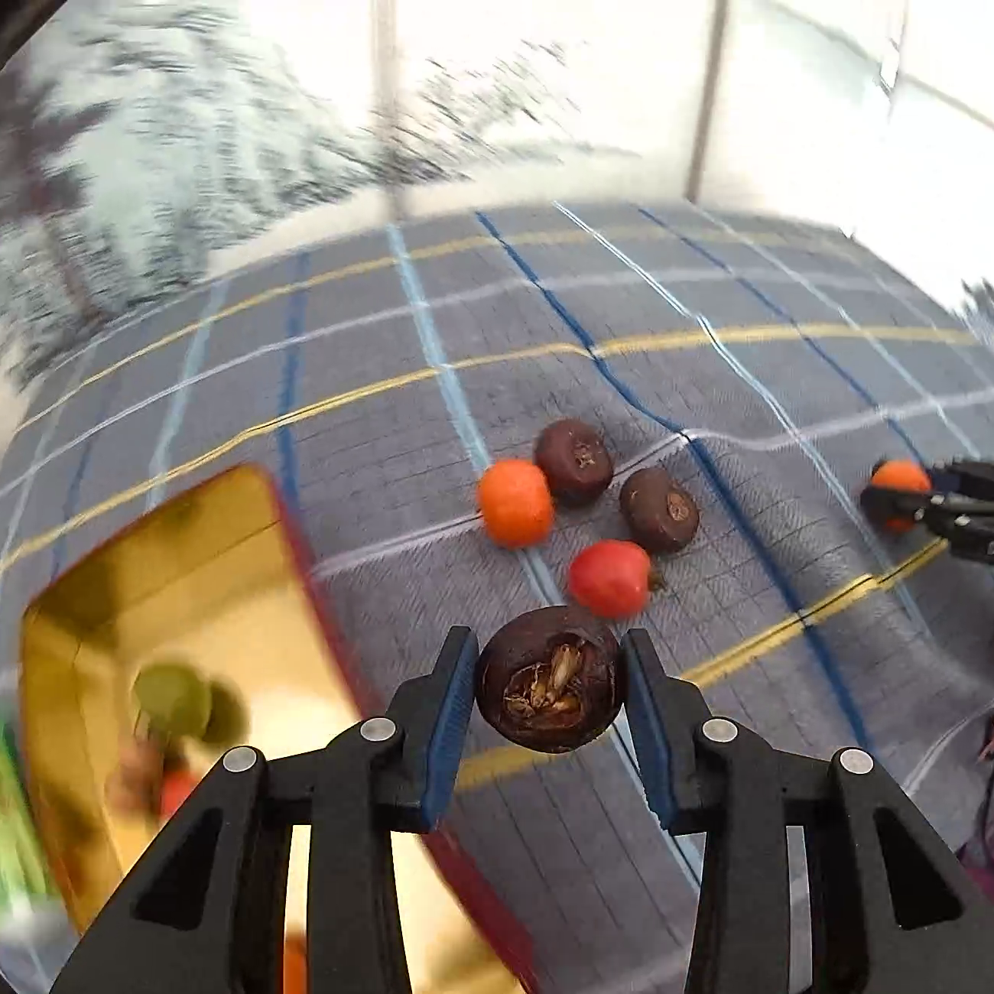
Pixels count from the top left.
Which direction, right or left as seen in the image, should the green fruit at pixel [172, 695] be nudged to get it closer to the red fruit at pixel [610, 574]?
Right
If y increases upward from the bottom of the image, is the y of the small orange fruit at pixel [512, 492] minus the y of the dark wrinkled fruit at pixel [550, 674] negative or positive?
Positive
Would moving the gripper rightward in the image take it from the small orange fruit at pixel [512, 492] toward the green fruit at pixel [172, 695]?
No
